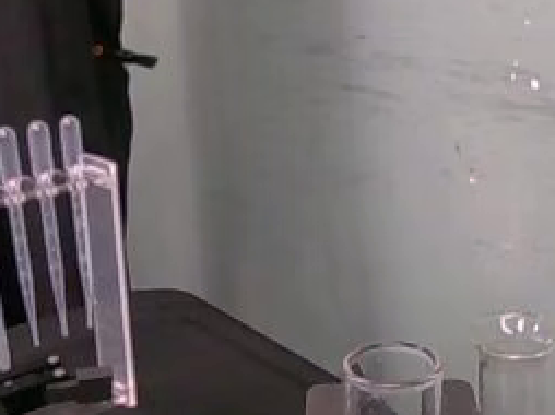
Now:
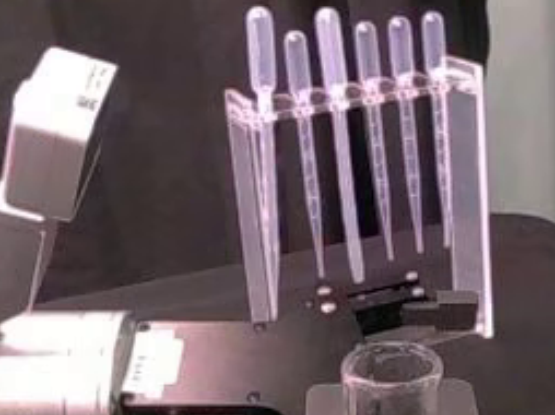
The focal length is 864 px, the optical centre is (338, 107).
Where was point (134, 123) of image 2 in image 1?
out of view
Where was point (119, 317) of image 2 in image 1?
out of view
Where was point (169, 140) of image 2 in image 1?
out of view
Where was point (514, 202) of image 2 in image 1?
[164, 274]
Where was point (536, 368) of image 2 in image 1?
out of view
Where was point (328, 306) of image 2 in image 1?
out of view
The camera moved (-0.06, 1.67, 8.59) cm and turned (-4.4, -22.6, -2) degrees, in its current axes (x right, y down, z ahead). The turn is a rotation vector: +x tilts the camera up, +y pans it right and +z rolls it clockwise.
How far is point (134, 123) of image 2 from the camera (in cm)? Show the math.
In image 1: out of view, so can't triangulate
Depth ≈ 121.2 cm
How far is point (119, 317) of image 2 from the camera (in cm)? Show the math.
In image 1: out of view, so can't triangulate
Depth ≈ 35.7 cm
